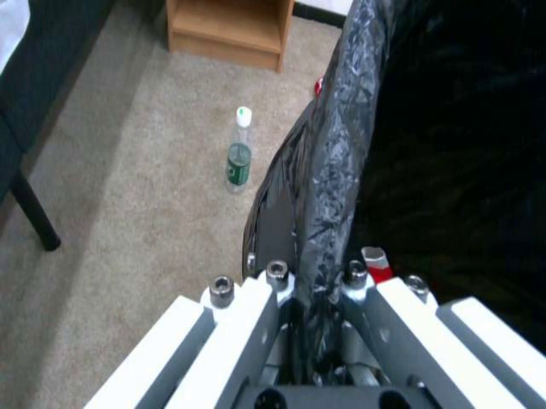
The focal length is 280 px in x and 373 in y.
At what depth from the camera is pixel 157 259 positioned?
57.9cm

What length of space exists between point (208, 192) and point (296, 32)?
78.1 centimetres

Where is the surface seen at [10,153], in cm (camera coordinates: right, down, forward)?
(-36.2, -5.0, 37.8)

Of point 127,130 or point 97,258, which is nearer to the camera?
point 97,258

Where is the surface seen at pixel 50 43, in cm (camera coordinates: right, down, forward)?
(-36.1, -19.2, 44.5)

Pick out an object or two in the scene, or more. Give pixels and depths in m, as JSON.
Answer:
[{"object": "small bottle", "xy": [239, 149], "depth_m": 0.647}]

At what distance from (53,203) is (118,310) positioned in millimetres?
242

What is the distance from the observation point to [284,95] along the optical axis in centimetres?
96.8

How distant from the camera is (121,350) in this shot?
0.487m

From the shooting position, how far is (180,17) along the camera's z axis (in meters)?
0.930

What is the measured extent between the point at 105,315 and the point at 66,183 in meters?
0.264

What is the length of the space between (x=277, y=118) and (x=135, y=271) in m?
0.545

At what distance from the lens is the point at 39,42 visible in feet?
1.370

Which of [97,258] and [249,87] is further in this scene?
[249,87]

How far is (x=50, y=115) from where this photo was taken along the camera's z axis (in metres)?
0.688

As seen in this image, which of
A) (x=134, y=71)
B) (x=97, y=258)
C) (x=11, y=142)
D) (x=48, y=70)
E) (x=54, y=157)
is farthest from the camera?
(x=134, y=71)

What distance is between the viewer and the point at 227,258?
619mm

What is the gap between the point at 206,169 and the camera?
728 mm
